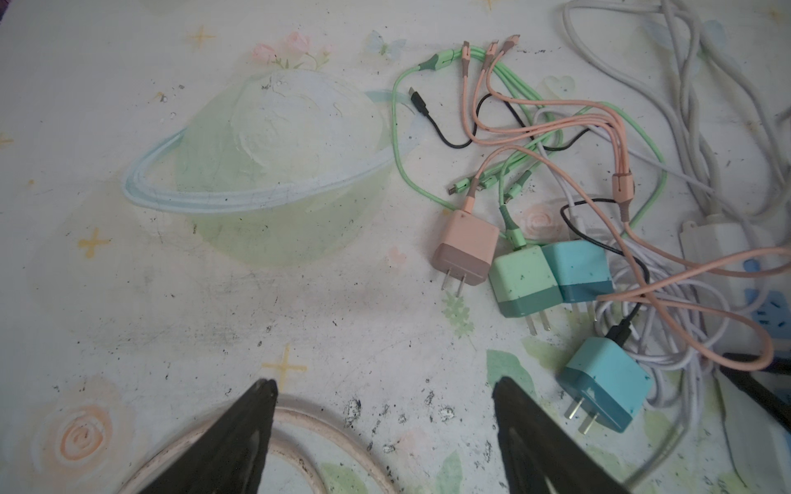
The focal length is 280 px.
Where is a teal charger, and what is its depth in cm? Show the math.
Pixel: (578, 259)
Edge pixels: (555, 277), (607, 262)
Apparent size = √((607 − 555)² + (277 − 262)²) = 54 px
True size ≈ 4.4 cm
Distance from the camera = focal length × true size ÷ apparent size = 280 × 4.4 ÷ 54 = 22.8 cm
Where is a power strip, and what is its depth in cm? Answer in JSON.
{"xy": [701, 241], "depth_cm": 25.8}
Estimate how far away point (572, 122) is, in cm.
25.5
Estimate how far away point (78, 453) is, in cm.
18.7
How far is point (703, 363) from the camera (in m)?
0.228
